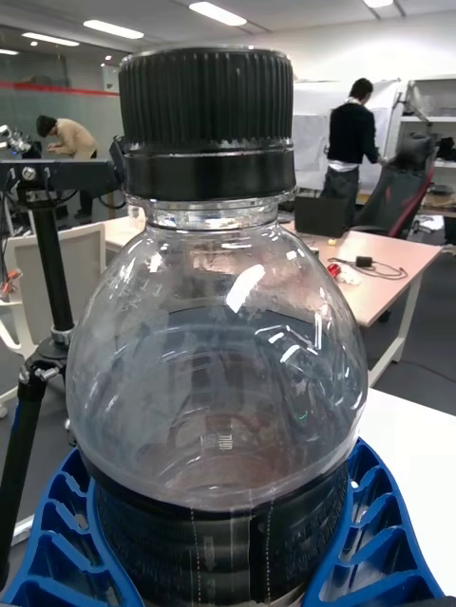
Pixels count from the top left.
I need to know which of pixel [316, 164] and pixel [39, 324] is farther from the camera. pixel [316, 164]
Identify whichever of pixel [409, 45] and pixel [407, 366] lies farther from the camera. pixel [409, 45]
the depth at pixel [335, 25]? 18.3 feet
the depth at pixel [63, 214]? 17.4 feet
